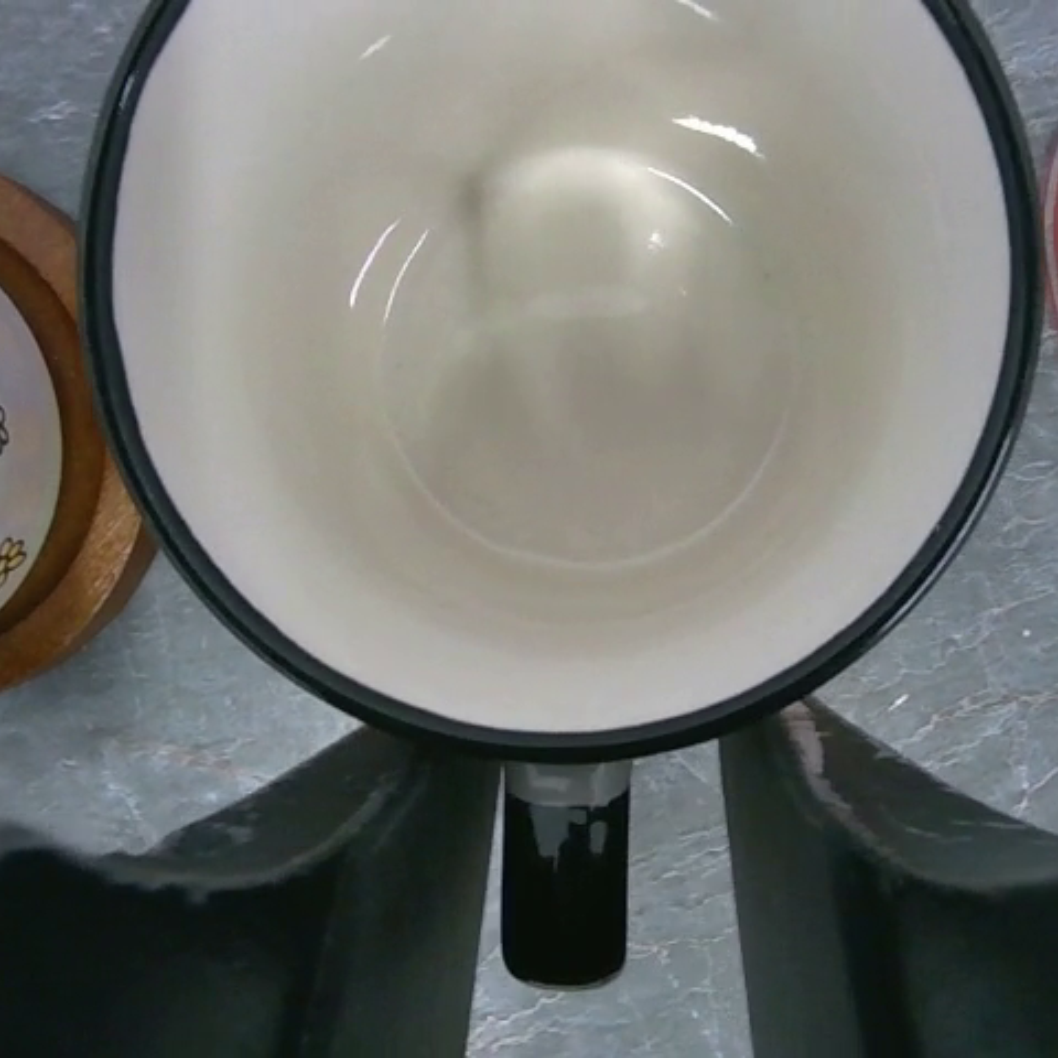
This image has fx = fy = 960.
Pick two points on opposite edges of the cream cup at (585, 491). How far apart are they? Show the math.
Real size ≈ 8.4 cm
Endpoints: (137, 491), (988, 491)
Size in pixels = 988 − 137 = 851 px
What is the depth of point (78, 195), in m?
0.188
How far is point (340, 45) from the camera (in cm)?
10.1
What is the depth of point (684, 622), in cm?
10.5
